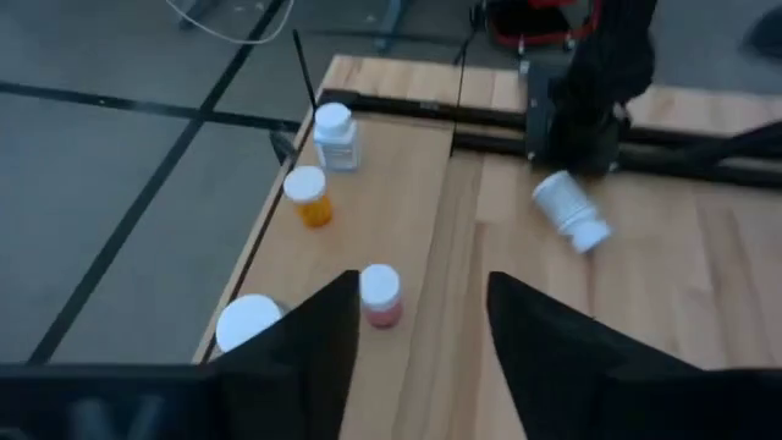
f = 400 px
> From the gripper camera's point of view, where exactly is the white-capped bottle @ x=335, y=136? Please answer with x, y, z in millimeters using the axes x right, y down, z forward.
[-68, -102, 462]
